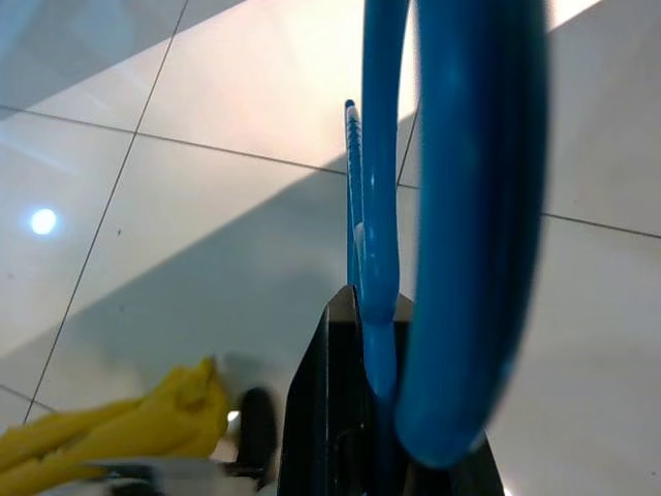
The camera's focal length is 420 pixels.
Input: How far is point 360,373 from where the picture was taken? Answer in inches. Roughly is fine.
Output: 3in
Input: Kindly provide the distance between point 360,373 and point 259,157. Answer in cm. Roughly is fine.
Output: 81cm
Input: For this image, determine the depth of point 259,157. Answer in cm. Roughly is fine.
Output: 84cm
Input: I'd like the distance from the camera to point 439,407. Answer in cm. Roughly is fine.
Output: 6cm
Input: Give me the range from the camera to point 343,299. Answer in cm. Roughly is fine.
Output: 9cm
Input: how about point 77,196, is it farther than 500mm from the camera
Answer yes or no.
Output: yes
